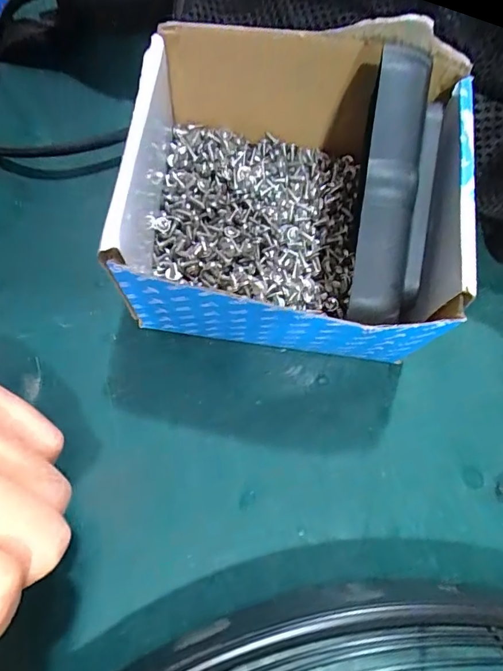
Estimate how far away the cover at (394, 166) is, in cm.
16.9
